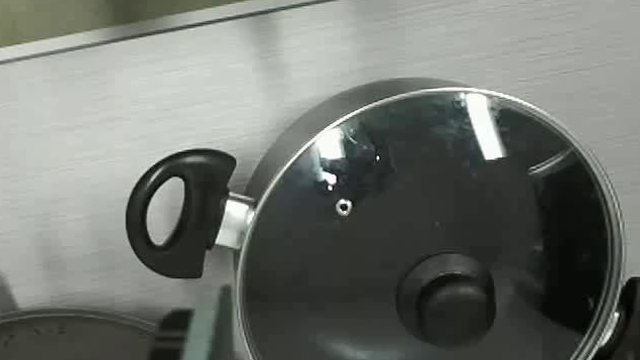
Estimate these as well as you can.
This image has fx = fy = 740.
(1) Quick check: how far is the surface at column 528, row 182 from the black lidded pot near column 433, row 271, in millimeters? Leave out the unit.
Solution: 91
(2) Estimate depth: the surface at column 351, row 141. Give it in millimeters. Leave out the unit.
Solution: 440
(3) How much further from the lens than the surface at column 429, row 304 is the surface at column 200, row 104, in millimeters? Leave out the unit.
Solution: 94
(4) What's the distance to the surface at column 27, row 37 from the camera position, in millimeters? Leave out the unit.
Solution: 1301
(5) Along the viewing direction, how far away is the black lidded pot near column 433, row 271, in millimeters? Leave out the unit.
Solution: 425
(6) In this picture, how far from the camera is the surface at column 7, row 278, in millimeters? Leave out the unit.
Solution: 528
(7) Determine whether the surface at column 18, row 288 is located at a distance greater than 240 mm from the camera.
Solution: yep
